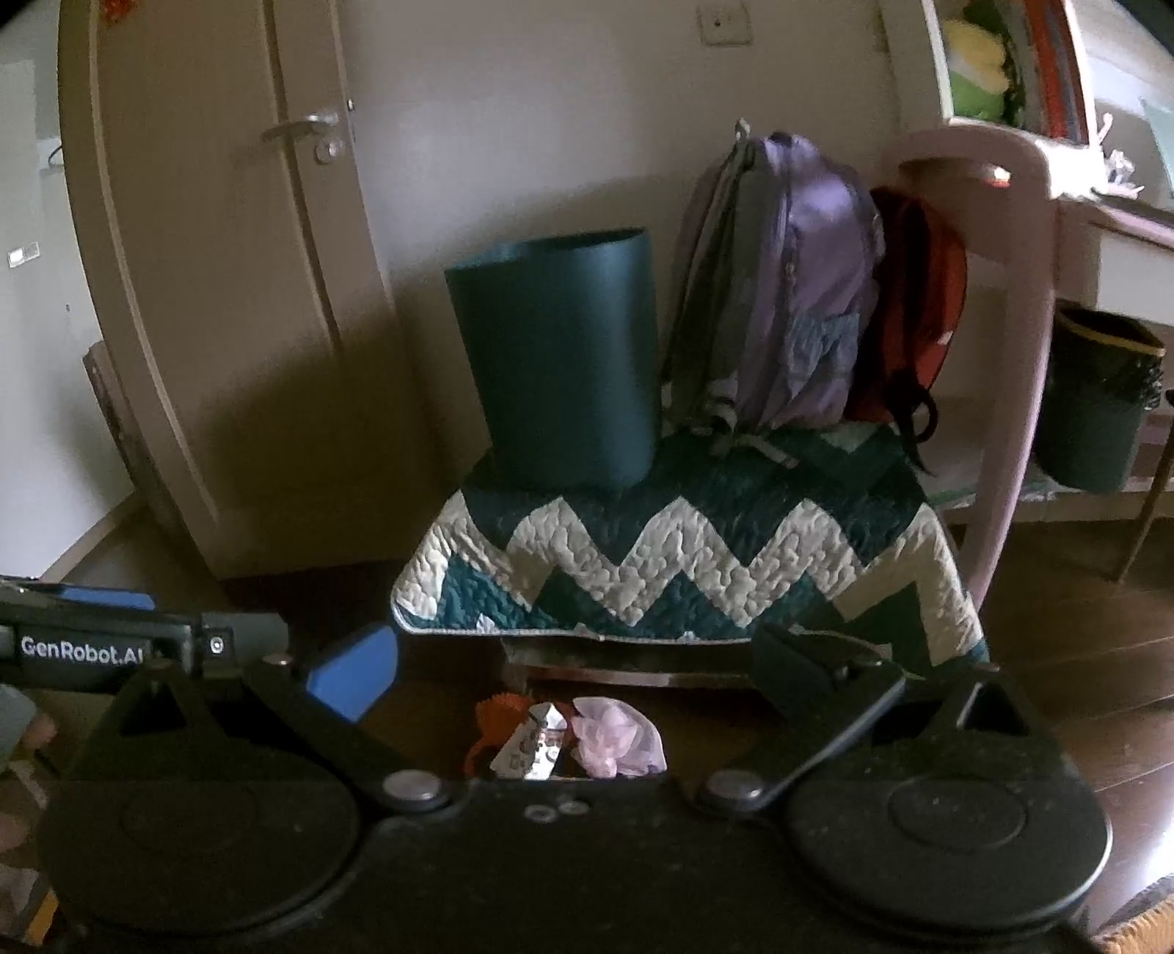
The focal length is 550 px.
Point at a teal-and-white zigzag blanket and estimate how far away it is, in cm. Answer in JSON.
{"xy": [825, 534], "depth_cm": 53.9}
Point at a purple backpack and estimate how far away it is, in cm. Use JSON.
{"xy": [780, 243], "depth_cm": 55.8}
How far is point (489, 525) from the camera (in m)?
0.640
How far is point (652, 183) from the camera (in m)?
0.817
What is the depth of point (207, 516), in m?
1.155
